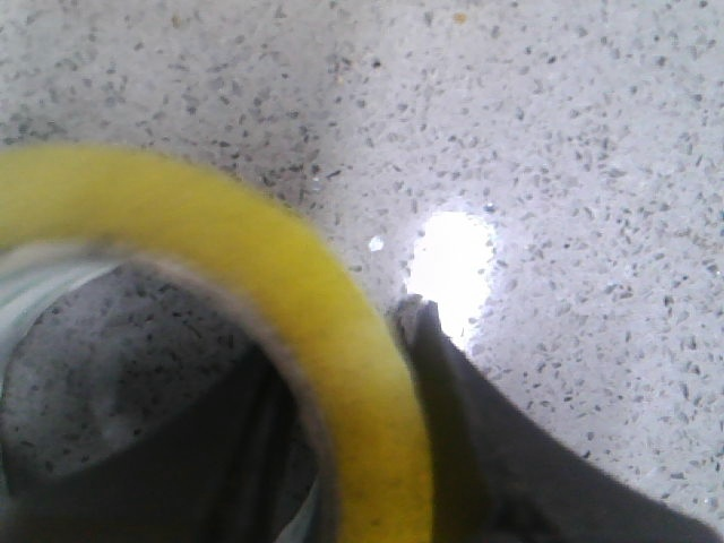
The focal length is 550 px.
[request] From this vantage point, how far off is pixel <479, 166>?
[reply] It's 13.7 centimeters away.
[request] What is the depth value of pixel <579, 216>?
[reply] Depth: 13.8 centimeters.
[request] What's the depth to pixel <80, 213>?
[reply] The camera is 8.5 centimeters from pixel <80, 213>.
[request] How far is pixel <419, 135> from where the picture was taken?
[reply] 13.7 centimeters, roughly.
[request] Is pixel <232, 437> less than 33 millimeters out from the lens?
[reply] No
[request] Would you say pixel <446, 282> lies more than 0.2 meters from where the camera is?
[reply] No
